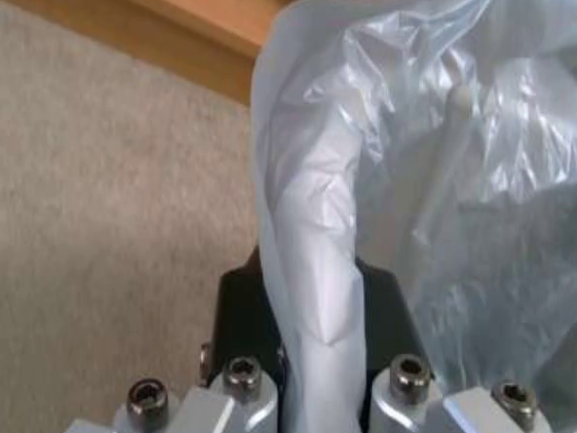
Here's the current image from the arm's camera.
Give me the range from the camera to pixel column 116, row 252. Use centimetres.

Maybe 35.0 cm.

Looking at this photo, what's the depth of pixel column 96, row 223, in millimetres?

Somewhere near 351 mm.

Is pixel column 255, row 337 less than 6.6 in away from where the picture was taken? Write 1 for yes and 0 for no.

1

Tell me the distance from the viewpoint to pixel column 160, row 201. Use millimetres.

Around 387 mm.

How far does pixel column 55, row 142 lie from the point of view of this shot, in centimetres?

I'd say 35.9 cm.

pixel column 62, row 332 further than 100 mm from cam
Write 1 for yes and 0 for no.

1

